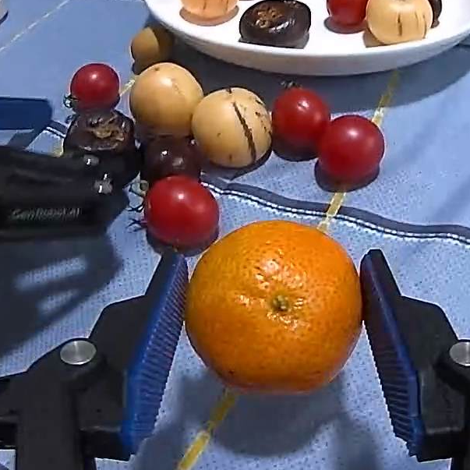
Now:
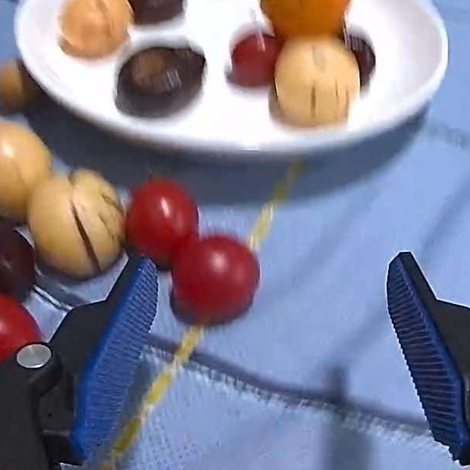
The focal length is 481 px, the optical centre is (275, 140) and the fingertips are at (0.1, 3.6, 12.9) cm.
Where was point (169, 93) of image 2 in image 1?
[287, 30]
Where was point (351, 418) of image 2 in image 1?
out of view
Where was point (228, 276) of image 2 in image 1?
[362, 144]
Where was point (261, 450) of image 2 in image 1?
[405, 272]
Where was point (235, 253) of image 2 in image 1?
[365, 128]
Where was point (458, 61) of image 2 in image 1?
out of view
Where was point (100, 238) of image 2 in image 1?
[258, 132]
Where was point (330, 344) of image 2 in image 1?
[446, 194]
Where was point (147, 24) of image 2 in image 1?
out of view
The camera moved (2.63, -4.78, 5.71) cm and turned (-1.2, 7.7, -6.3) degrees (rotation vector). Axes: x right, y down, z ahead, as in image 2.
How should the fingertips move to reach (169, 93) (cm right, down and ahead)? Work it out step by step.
Same point in image 1: (287, 30)
Lens distortion: small
Without the rotation = (287, 30) rotated by (1.2, -7.7, 6.3) degrees = (235, 17)
Disparity in y = 17 - 93 = -76 px
Pixels from centre = 17 - 140 = -123 px
Depth = (focal length · move down - pixels from centre · move ahead) / disparity = (481 · (-4.78) - (-123) · 5.71) / (-76) = (-2299.18 - (-702.33)) / (-76) = -1596.85 / (-76) = 21.0 cm
Right of the camera ≈ -4.8 cm
Down from the camera ≈ -2.1 cm
From the fingertips = (right, down, depth) - fingertips = (-4.8, -2.1, 21.0) - (0.1, 3.6, 12.9) = (-4.9, -5.7, 8.1) cm
Between the fingers? no
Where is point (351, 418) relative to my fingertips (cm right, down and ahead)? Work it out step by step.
Same point in image 1: out of view, so can't triangulate
Depth ≈ 14.5 cm
Right of the camera ≈ 2.6 cm
Down from the camera ≈ 9.6 cm
From the fingertips = (right, down, depth) - fingertips = (2.6, 9.6, 14.5) - (0.1, 3.6, 12.9) = (2.5, 6.0, 1.6) cm
Between the fingers? no
